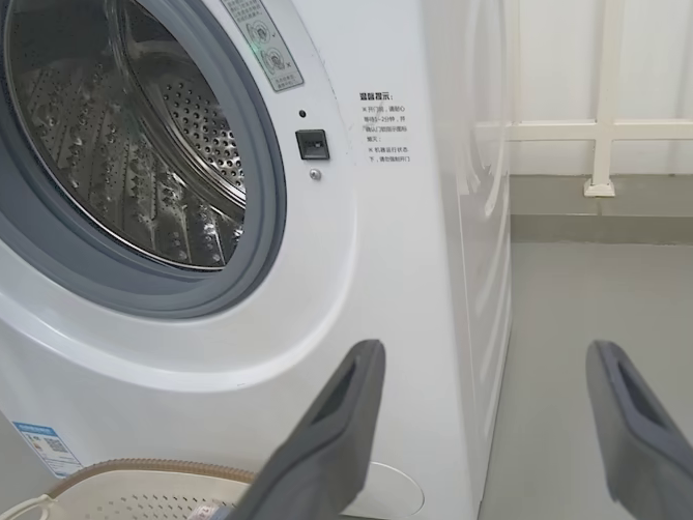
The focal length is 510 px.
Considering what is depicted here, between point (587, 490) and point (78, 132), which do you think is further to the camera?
point (78, 132)

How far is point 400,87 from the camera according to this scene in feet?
1.021

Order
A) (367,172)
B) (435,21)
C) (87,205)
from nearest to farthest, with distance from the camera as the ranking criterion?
1. (435,21)
2. (367,172)
3. (87,205)

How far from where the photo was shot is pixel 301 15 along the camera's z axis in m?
0.313

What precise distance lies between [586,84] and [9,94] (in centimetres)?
96.0

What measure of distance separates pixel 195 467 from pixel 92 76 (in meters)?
0.466

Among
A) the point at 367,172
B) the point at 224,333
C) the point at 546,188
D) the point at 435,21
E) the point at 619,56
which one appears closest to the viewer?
the point at 435,21

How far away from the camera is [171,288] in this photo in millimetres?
520

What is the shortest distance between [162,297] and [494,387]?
0.392m

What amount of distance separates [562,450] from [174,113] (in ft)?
2.242

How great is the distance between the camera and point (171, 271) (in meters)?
0.546

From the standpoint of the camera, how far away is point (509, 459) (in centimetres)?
61.6

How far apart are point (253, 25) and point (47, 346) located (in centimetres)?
40.3

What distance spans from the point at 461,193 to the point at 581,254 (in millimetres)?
731

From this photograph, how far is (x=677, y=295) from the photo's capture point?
821 millimetres

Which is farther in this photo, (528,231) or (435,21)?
(528,231)

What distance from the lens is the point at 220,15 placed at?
1.147 feet

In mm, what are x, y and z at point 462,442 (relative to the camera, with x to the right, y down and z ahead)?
(104, 166, 455)

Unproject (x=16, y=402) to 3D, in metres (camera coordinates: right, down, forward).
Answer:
(-0.364, 0.160, 0.660)

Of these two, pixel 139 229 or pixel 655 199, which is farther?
pixel 655 199

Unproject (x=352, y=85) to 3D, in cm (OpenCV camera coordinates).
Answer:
(0.5, -10.6, 32.2)

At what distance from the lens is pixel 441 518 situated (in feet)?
1.730

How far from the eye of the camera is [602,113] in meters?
0.979
